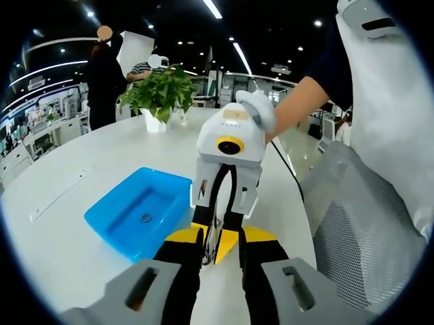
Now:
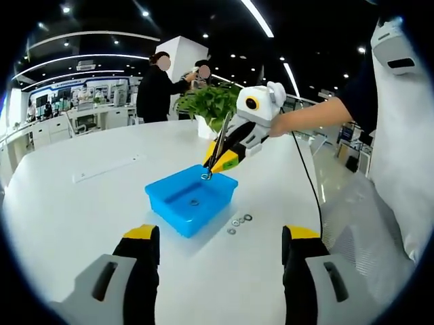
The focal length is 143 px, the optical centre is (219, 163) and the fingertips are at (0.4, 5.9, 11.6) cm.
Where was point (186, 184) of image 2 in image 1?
[134, 195]
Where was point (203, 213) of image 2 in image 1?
[157, 232]
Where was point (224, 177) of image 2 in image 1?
[176, 177]
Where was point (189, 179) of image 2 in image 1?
[137, 187]
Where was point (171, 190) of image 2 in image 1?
[117, 209]
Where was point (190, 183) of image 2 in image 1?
[139, 192]
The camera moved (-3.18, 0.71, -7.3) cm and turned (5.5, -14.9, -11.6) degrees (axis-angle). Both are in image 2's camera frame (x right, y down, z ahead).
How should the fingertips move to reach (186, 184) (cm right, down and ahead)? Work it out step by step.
In image 1: (134, 195)
Lens distortion: too large to triangulate
Estimated depth ≈ 34.7 cm
Right of the camera ≈ -8.3 cm
Down from the camera ≈ 5.3 cm
Offset = (right, down, depth) − fingertips = (-8.3, 5.3, 34.7) − (0.4, 5.9, 11.6) = (-8.7, -0.6, 23.1) cm
Between the fingers? no
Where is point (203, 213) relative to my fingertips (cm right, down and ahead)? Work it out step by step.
In image 1: (157, 232)
Lens distortion: too large to triangulate
Estimated depth ≈ 23.1 cm
Right of the camera ≈ -2.7 cm
Down from the camera ≈ 8.6 cm
Offset = (right, down, depth) − fingertips = (-2.7, 8.6, 23.1) − (0.4, 5.9, 11.6) = (-3.1, 2.7, 11.5) cm
Between the fingers? no
